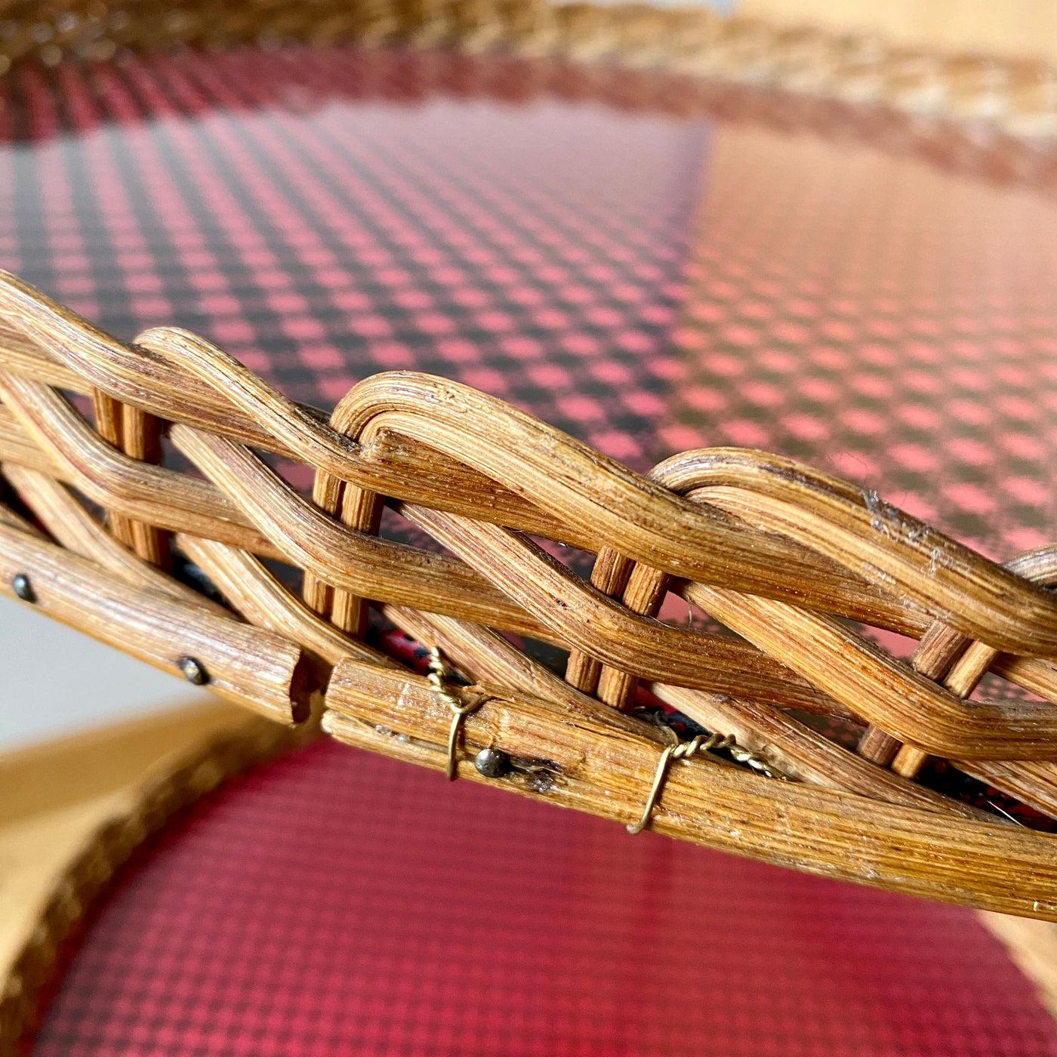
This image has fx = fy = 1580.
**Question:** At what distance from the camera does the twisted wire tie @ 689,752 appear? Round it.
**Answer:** About 7 inches from the camera.

